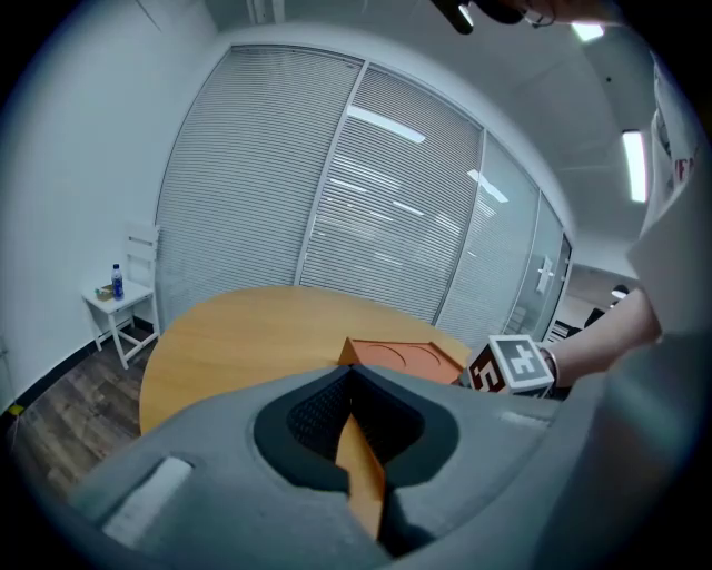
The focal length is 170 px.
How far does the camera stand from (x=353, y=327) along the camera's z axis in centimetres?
56.0

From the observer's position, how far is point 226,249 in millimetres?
874

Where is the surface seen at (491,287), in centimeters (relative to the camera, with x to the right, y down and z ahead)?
(132.4, 4.5, 137.3)

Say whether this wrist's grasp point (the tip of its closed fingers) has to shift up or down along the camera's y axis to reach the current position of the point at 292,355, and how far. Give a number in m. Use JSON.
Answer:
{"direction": "down", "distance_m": 0.108}

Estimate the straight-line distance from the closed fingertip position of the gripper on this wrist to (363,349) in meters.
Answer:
0.229

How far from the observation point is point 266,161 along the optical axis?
2.615ft

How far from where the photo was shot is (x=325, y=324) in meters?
0.532

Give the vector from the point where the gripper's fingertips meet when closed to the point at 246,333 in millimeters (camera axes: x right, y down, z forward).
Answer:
(-272, 69, 248)

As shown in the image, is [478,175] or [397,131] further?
[478,175]

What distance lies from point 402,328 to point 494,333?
1.711m

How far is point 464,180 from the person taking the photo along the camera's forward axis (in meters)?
1.059

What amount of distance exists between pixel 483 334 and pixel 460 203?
1375 mm

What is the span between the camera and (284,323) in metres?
0.462

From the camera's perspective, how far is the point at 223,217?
0.822m

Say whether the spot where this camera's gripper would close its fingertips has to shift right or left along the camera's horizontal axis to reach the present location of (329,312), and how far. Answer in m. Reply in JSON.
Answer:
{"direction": "left", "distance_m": 0.106}

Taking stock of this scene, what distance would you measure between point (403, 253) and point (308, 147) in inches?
35.47

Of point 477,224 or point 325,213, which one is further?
point 477,224

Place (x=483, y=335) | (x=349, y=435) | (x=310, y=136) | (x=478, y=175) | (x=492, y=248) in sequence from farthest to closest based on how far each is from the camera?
(x=483, y=335) → (x=492, y=248) → (x=478, y=175) → (x=310, y=136) → (x=349, y=435)

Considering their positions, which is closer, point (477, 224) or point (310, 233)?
point (310, 233)

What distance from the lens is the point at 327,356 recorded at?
0.375 meters

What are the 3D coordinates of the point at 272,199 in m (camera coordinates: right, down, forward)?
(-0.484, -0.487, 0.864)

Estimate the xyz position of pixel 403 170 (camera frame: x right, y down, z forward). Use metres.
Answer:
(0.317, -0.739, 0.961)

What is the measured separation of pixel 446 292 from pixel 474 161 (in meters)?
1.127

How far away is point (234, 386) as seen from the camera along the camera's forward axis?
0.215 metres

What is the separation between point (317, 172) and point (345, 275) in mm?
657

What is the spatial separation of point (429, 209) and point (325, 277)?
0.857 metres

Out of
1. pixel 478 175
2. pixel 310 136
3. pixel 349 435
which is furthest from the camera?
pixel 478 175
